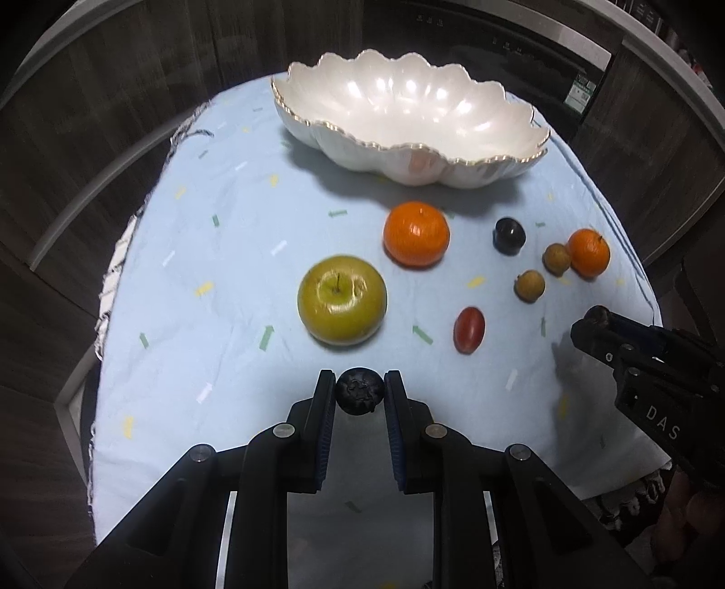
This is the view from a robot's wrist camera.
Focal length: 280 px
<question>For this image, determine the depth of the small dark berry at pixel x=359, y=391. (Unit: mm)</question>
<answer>about 115 mm</answer>
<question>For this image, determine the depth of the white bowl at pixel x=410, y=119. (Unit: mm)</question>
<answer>about 270 mm</answer>
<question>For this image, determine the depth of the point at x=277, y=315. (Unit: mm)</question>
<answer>about 169 mm</answer>
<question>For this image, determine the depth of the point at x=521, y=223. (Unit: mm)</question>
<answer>about 216 mm</answer>
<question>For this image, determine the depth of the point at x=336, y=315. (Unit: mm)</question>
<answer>about 132 mm</answer>
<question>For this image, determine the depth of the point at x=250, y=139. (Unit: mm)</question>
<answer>about 248 mm</answer>
